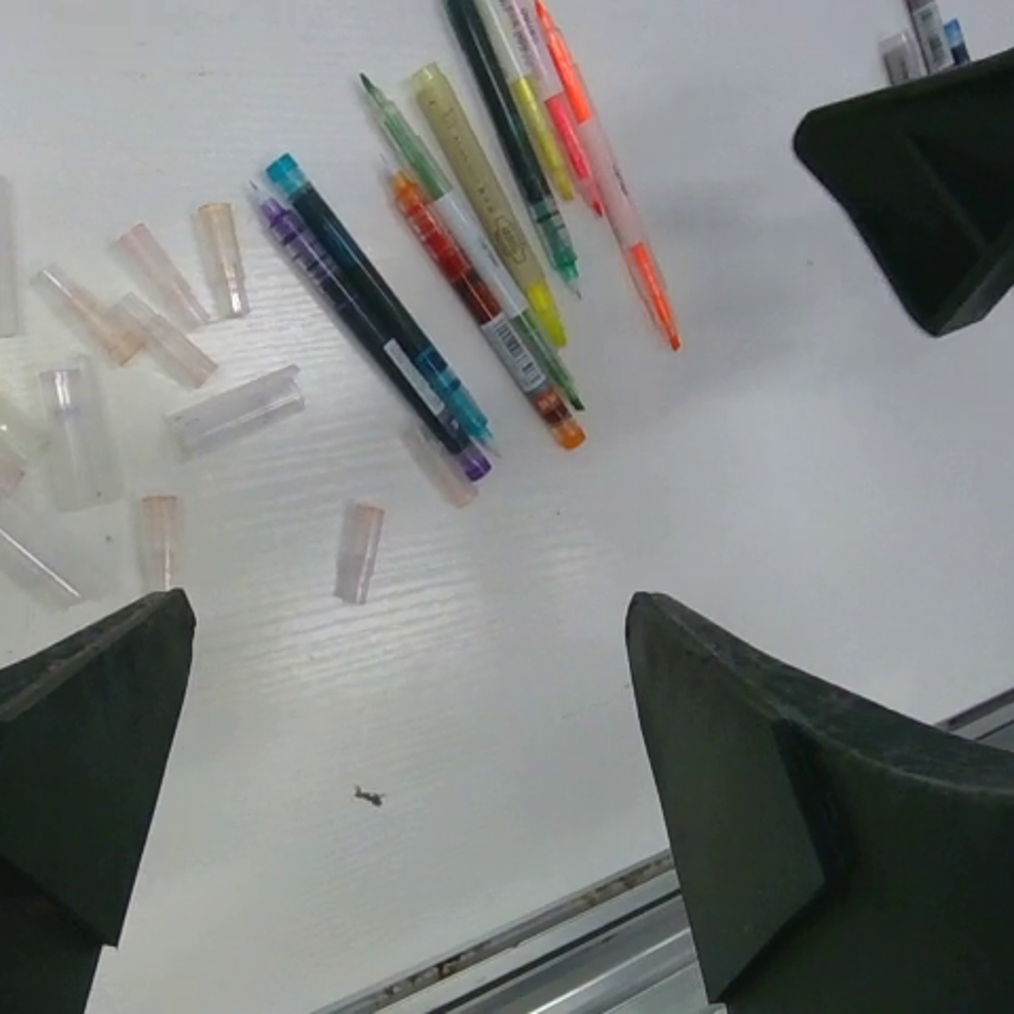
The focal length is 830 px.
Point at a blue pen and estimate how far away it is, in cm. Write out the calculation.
Location: (362, 275)
Opposite edges: (275, 161), (493, 451)
Size in the image = √((493 − 275)² + (451 − 161)²) = 363 px
Physical size ≈ 12.0 cm
Distance from the camera = focal length × physical size ÷ size in the image = 830 × 12.0 ÷ 363 = 27.4 cm
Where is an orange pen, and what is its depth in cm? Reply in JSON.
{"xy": [630, 233], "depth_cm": 31.3}
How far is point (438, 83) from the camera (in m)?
0.274
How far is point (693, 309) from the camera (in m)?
0.334
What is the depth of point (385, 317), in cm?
27.2
